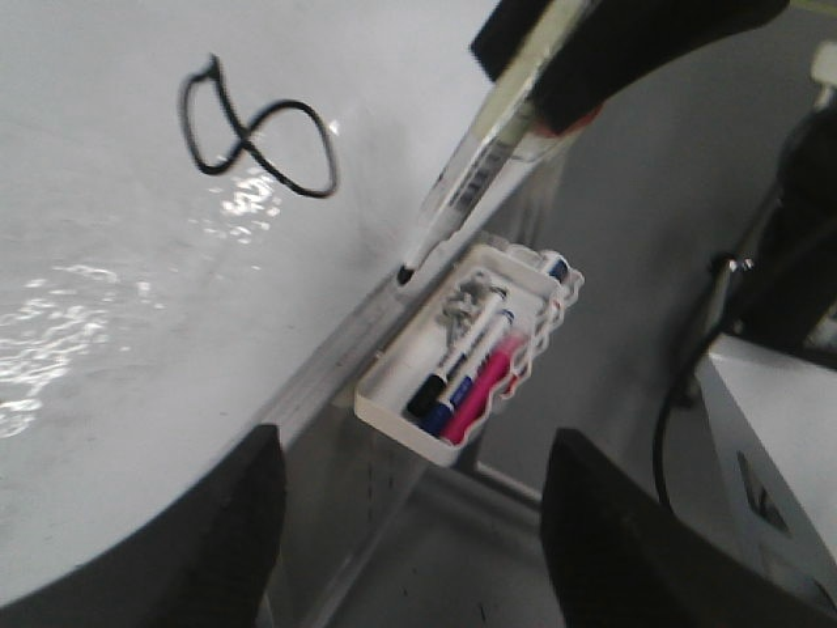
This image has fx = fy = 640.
Measured sideways from the fingers, the position of the marker seen at (x=461, y=385) is 3.5 centimetres to the right.
Along the camera's viewing axis, the marker seen at (x=461, y=385) is 47.2 centimetres out.
